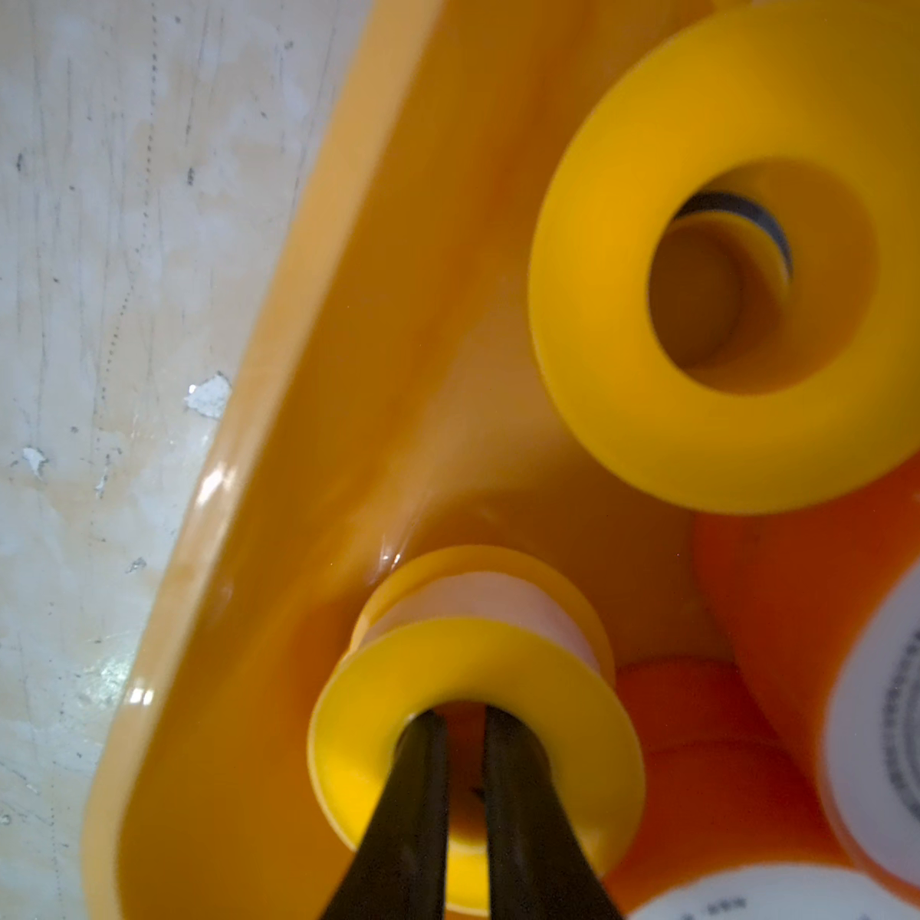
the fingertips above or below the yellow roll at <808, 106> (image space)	below
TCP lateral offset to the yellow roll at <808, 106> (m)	right 0.041
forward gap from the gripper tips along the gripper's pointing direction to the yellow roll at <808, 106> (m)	0.011
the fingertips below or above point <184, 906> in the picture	above
